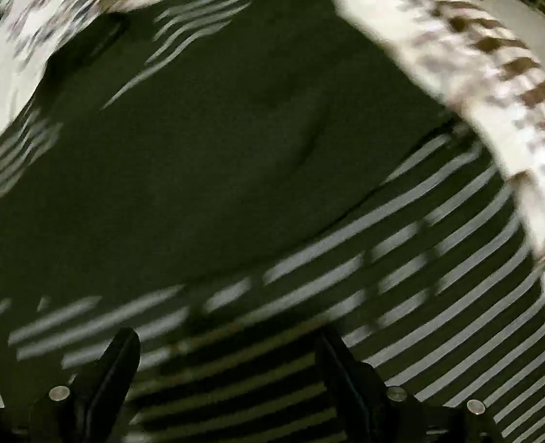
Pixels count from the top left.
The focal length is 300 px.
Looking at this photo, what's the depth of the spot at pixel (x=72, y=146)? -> The distance from the camera to the spot at pixel (x=72, y=146) is 7.2 in.
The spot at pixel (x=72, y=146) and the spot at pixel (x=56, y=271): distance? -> A straight line from the spot at pixel (x=72, y=146) to the spot at pixel (x=56, y=271) would be 3.8 in long.
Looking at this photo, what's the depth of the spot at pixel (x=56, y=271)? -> The image puts the spot at pixel (x=56, y=271) at a depth of 6.5 in.
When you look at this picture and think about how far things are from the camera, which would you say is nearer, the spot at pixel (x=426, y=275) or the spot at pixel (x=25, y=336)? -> In the depth comparison of the spot at pixel (x=426, y=275) and the spot at pixel (x=25, y=336), the closer one is the spot at pixel (x=426, y=275).
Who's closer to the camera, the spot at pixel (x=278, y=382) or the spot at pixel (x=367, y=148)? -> Between the spot at pixel (x=278, y=382) and the spot at pixel (x=367, y=148), the one more in the foreground is the spot at pixel (x=278, y=382).
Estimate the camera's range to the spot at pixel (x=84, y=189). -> The scene depth at the spot at pixel (x=84, y=189) is 6.8 in.
